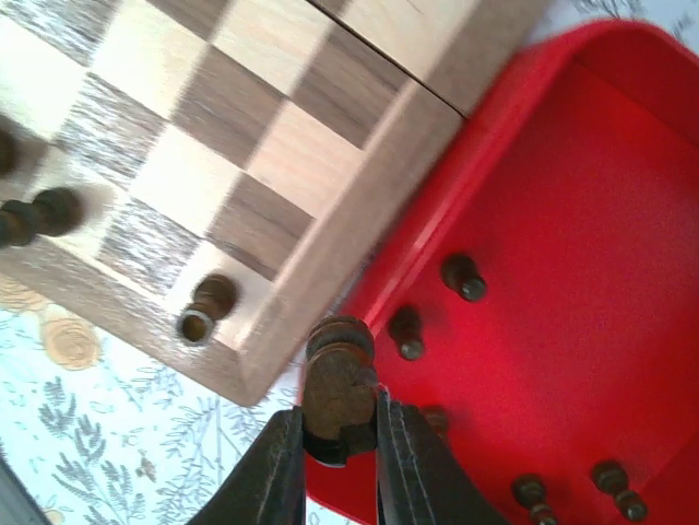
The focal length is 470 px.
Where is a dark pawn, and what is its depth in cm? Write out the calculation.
Location: (7, 226)
Edge pixels: (15, 200), (27, 244)
Size in the image = sqrt((27 - 15)**2 + (244 - 200)**2) = 46 px
Real size ~ 1.4 cm
Depth = focal length * real size / size in the image = 470 * 1.4 / 46 = 14.3 cm
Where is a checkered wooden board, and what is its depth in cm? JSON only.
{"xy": [245, 139], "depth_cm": 16.3}
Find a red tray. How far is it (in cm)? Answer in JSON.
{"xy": [611, 190], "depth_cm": 19.1}
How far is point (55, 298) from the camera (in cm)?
18.2
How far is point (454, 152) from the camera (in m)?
0.16
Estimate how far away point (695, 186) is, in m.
0.19
